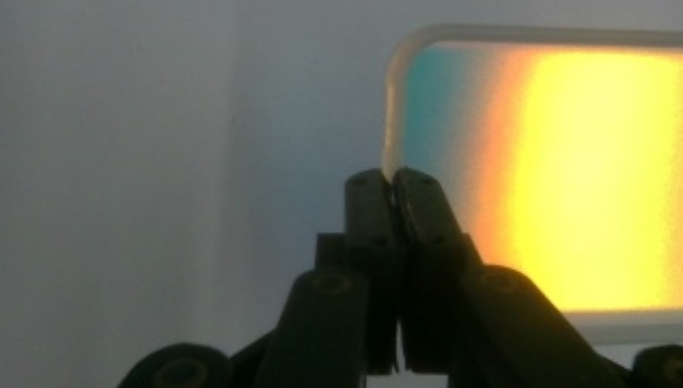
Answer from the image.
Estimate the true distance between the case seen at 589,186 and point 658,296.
Best guess: 1.3 inches.
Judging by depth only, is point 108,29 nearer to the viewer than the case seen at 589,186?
no
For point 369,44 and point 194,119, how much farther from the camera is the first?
by 1.0 inches
